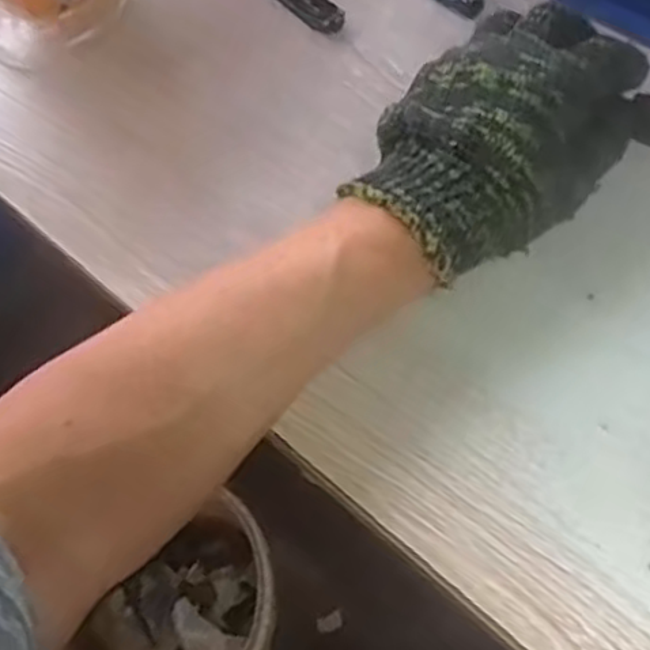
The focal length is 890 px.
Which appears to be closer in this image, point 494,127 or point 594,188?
point 494,127

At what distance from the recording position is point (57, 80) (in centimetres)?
53.4

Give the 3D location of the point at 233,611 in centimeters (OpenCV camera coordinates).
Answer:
(-10.6, 32.9, 105.9)

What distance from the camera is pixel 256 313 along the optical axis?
1.221 feet

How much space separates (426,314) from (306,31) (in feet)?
0.688

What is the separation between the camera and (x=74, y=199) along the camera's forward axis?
0.502 metres

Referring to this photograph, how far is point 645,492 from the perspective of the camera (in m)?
0.381

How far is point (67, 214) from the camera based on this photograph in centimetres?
49.8

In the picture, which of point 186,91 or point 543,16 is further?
point 186,91

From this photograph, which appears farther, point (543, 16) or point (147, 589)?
point (147, 589)

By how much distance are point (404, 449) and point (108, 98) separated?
0.279 metres

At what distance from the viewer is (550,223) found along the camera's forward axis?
41.8 cm

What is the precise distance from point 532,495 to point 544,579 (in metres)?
0.034

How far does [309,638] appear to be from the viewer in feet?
3.588

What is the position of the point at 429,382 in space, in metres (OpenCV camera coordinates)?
(0.048, 0.026, 0.411)

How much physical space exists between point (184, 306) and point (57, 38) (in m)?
0.251

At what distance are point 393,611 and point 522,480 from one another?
2.525 feet

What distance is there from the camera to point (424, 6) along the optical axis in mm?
518

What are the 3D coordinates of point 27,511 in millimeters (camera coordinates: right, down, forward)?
(-107, 67, 326)

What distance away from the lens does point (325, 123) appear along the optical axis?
0.501 meters

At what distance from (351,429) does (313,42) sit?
248 millimetres

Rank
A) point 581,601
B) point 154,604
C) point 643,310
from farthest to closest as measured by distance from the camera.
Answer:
point 154,604 > point 643,310 > point 581,601

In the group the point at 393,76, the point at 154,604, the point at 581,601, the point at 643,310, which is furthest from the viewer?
the point at 154,604
